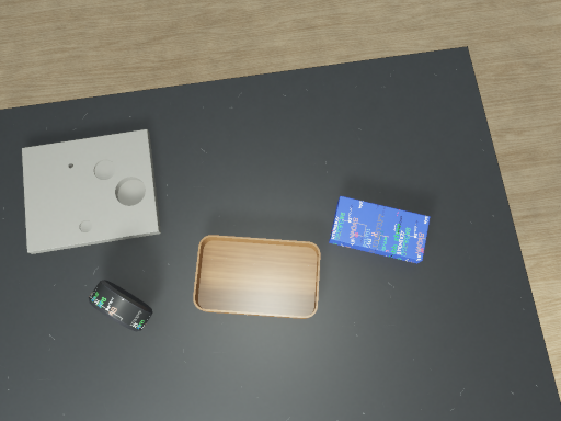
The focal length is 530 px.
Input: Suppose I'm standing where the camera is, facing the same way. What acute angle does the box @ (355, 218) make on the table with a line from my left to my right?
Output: 13 deg
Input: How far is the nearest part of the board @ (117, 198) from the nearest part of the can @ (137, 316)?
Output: 66 millimeters
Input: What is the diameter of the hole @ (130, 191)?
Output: 46 millimeters
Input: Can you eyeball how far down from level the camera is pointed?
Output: 76 deg
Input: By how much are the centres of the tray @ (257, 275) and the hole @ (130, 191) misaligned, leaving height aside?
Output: 233 millimeters
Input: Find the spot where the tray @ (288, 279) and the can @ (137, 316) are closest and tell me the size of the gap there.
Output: 58 millimeters
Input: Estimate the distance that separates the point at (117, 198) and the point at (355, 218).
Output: 360 millimeters
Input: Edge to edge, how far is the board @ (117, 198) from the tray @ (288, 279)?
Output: 67 millimeters
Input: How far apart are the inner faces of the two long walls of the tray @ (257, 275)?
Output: 103 millimeters
